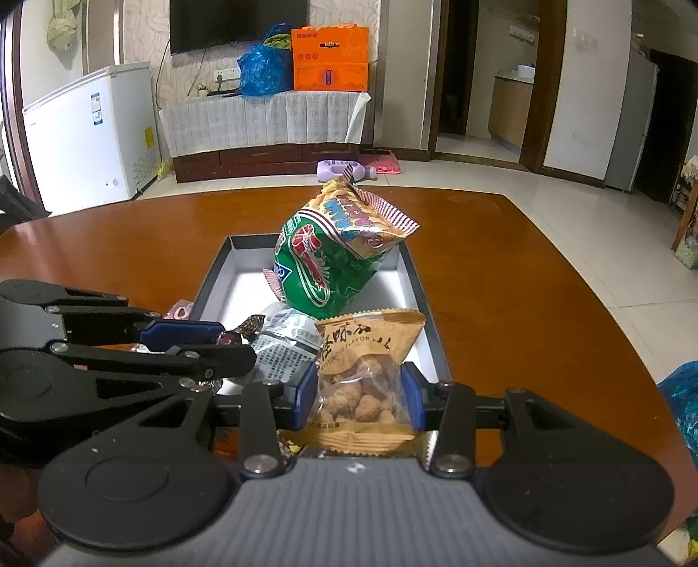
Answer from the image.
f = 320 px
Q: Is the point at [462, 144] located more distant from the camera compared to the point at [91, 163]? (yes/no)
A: Yes.
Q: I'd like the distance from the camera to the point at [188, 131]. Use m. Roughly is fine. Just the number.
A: 1.6
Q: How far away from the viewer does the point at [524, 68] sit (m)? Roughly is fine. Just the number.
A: 2.3
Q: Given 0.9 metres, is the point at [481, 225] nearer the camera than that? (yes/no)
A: Yes.
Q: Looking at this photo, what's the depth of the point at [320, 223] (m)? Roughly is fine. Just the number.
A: 0.2
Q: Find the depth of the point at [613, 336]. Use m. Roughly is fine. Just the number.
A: 0.3
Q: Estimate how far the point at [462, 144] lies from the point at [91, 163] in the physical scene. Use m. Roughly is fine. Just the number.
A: 3.0
